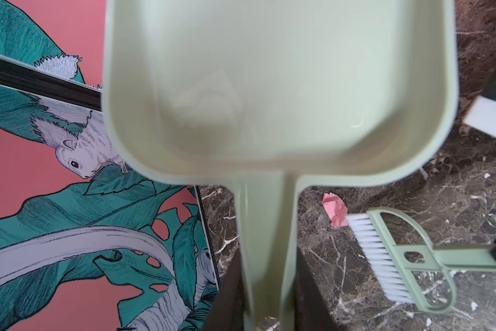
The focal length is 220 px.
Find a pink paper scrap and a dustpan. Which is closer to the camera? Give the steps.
Pink paper scrap: at (334, 206), depth ≈ 36.1 cm
Dustpan: at (345, 64), depth ≈ 8.5 cm
Depths: 8.5 < 36.1
Closer to the camera: dustpan
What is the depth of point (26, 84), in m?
0.419
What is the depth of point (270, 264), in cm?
7.4
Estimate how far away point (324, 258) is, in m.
0.362
